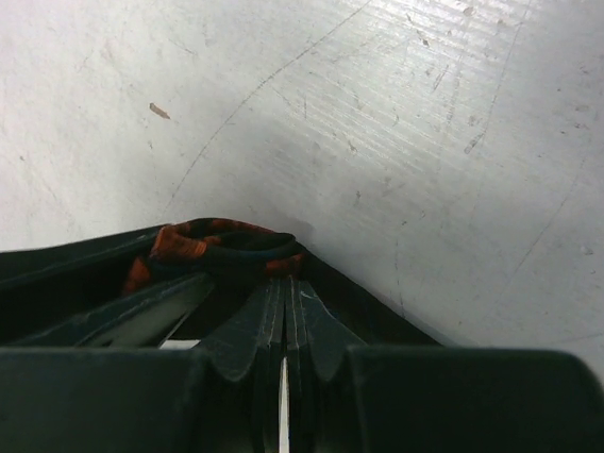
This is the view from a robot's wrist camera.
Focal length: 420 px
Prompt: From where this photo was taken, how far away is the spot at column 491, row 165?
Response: Roughly 12.6cm.

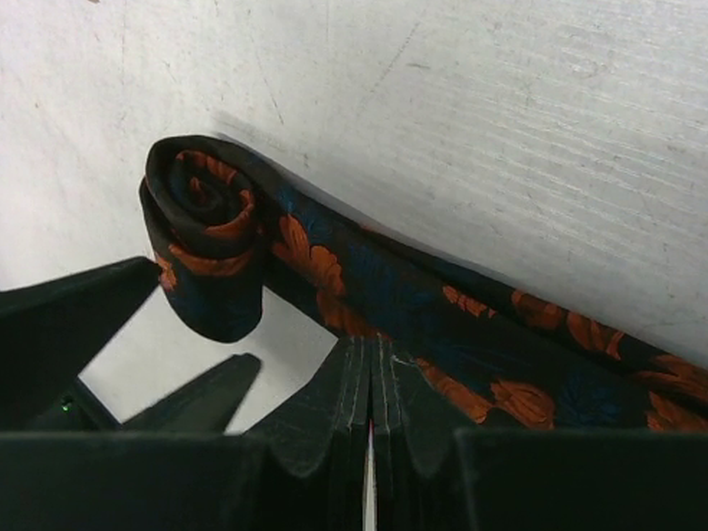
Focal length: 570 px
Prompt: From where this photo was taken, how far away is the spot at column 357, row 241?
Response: Roughly 17.5cm.

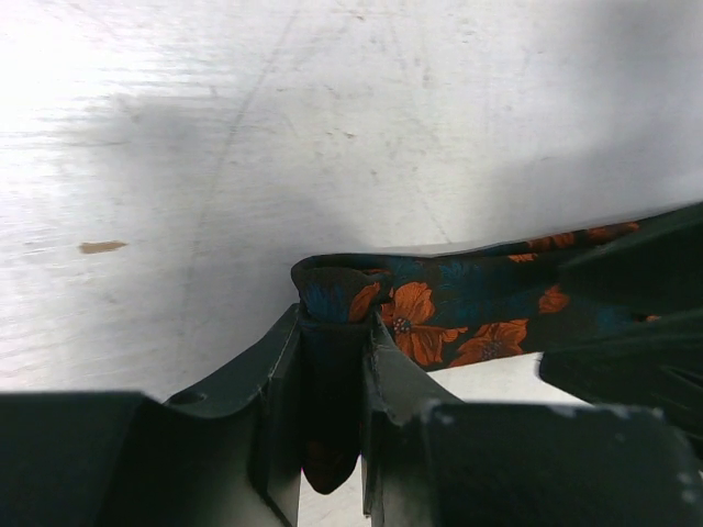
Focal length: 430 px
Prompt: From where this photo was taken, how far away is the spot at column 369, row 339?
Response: Roughly 11.1cm.

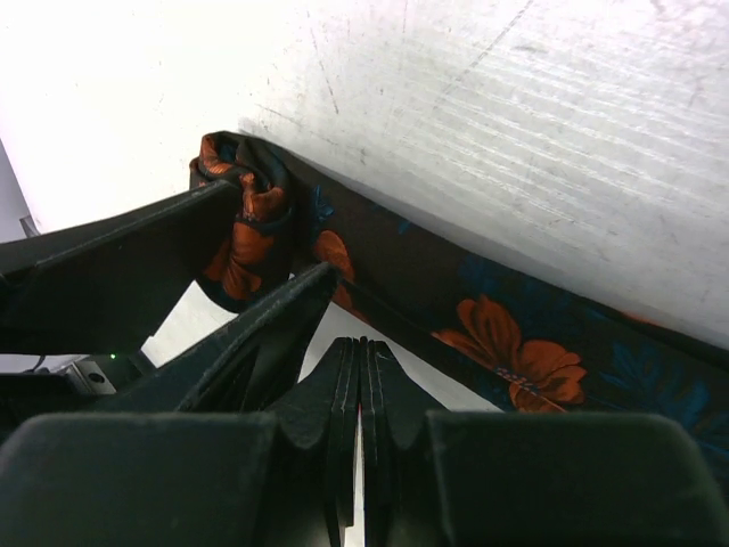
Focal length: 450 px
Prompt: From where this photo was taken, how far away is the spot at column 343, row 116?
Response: Roughly 14.1cm.

